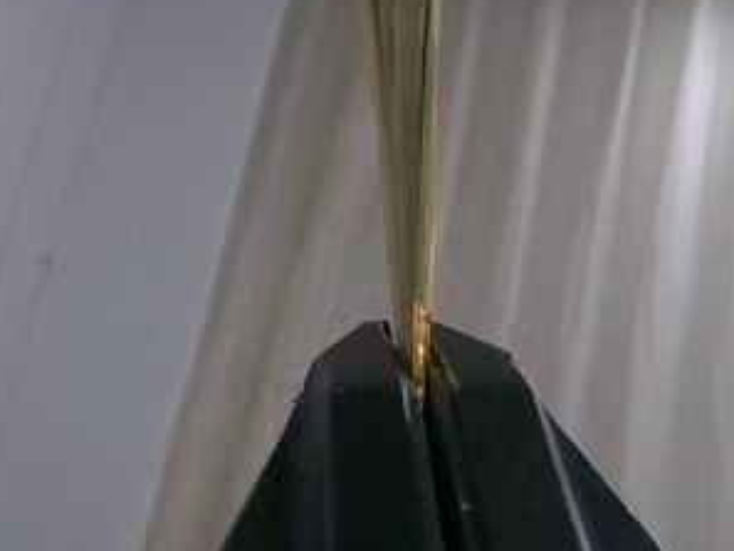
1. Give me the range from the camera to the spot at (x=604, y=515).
71 millimetres from the camera.
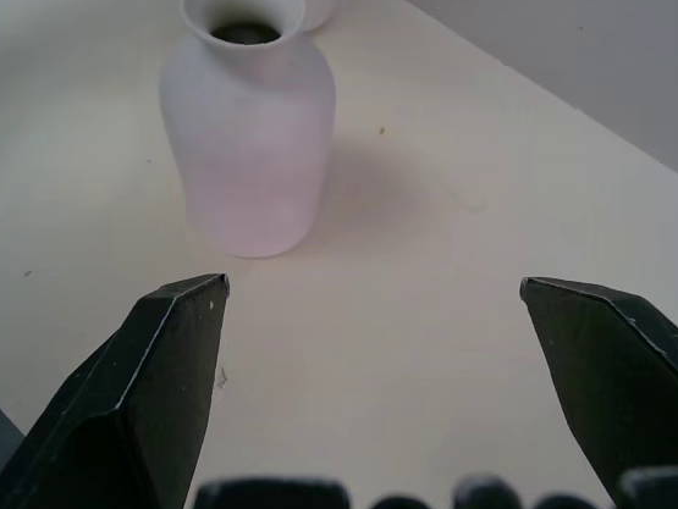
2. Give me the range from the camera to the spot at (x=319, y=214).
308 millimetres from the camera.
